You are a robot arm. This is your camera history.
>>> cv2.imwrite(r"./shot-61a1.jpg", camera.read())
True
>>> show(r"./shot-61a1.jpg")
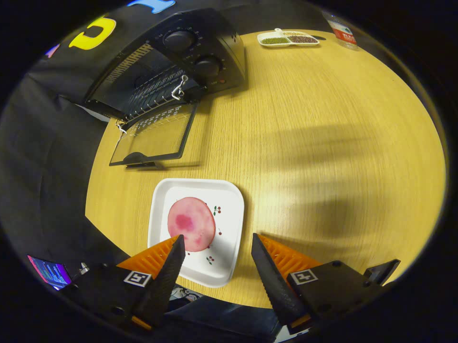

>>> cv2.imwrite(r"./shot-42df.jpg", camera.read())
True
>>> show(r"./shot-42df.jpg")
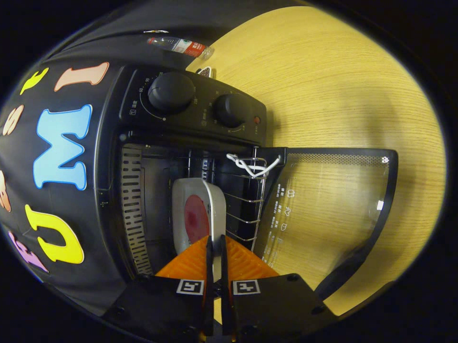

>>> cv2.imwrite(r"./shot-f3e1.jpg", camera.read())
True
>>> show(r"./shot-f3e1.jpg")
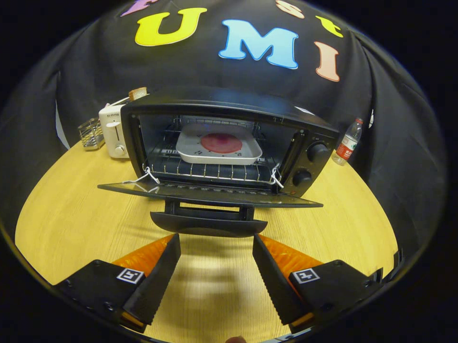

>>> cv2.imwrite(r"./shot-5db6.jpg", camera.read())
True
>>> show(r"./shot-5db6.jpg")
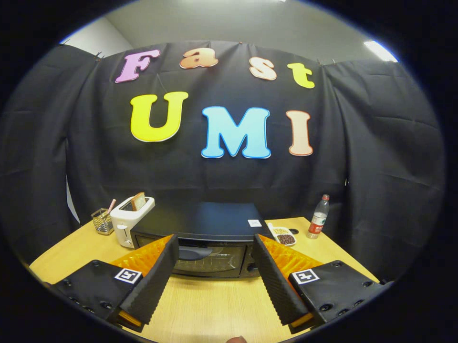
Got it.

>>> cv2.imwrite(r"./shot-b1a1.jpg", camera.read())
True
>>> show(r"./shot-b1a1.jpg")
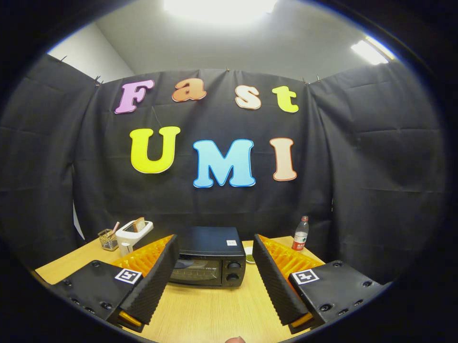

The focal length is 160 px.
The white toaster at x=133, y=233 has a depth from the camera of 46.2 cm.
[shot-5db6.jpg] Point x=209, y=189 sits 79.1 cm from the camera.
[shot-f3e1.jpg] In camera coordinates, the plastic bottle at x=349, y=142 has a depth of 40.0 cm.
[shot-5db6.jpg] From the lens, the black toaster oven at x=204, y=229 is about 32.8 cm away.
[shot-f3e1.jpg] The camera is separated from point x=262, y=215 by 24.9 cm.
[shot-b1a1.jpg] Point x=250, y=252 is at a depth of 56.7 cm.
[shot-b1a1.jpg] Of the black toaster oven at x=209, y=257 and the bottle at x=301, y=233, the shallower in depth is the black toaster oven.
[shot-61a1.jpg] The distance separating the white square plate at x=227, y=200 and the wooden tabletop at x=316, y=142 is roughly 13.2 cm.
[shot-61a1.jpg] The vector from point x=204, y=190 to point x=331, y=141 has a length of 17.6 cm.
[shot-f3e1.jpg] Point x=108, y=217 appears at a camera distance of 19.3 cm.
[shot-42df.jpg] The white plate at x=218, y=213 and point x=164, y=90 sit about 12.7 cm from each other.
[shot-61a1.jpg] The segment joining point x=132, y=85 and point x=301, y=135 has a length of 45.7 cm.
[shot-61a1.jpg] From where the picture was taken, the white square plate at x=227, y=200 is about 18.8 cm away.
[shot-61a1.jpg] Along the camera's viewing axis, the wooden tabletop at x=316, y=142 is 15.8 cm out.
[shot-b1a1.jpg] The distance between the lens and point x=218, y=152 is 89.6 cm.
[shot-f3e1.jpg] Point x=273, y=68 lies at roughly 50.8 cm from the camera.
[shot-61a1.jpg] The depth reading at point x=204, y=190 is 20.5 cm.
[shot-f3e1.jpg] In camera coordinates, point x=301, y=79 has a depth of 53.9 cm.
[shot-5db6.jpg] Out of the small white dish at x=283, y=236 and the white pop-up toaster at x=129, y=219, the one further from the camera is the small white dish.
